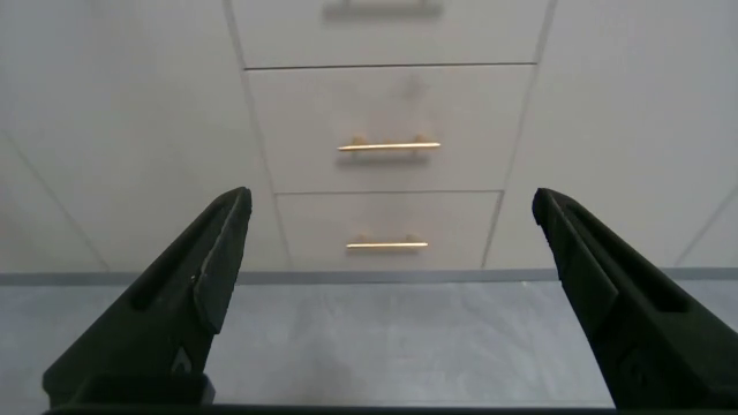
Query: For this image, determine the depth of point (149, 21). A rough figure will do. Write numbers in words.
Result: twenty inches
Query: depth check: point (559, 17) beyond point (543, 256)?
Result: no
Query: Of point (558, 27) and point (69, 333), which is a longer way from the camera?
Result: point (69, 333)
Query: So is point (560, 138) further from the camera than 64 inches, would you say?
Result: no
